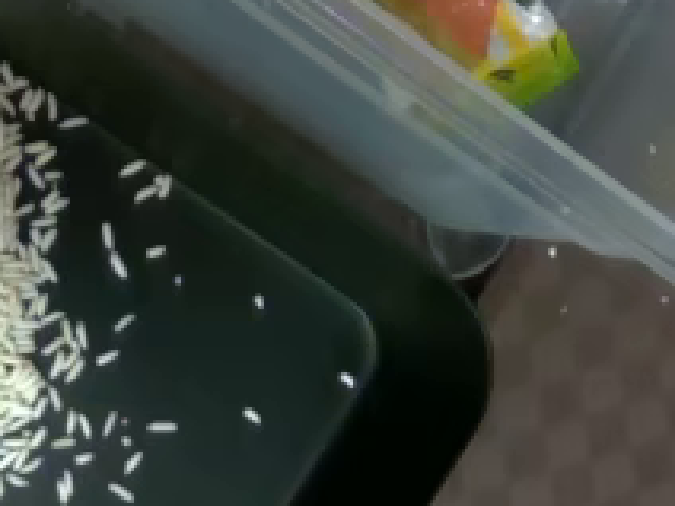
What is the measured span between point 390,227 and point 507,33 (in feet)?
0.173

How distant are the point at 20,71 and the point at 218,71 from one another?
52mm

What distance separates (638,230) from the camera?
0.596ft

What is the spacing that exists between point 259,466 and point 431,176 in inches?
3.60

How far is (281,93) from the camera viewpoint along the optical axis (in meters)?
0.211

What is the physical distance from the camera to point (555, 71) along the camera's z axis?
265mm

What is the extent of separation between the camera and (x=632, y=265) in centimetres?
30.3

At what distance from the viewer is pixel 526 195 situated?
0.632 feet

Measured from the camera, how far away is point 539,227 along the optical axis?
0.724 ft

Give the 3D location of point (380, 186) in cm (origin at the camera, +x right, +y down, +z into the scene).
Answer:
(0.8, -1.5, 24.9)

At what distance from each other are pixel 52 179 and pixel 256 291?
0.058 meters

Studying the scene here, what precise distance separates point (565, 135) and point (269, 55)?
11.0cm

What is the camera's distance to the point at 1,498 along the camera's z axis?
0.782 ft

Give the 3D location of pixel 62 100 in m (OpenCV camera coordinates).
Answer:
(-0.065, -0.036, 0.241)

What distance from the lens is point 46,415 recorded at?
0.242 meters

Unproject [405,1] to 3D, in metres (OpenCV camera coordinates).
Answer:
(0.014, -0.059, 0.259)

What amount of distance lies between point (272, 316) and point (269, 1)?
0.380 feet

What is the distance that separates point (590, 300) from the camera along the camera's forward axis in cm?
29.8
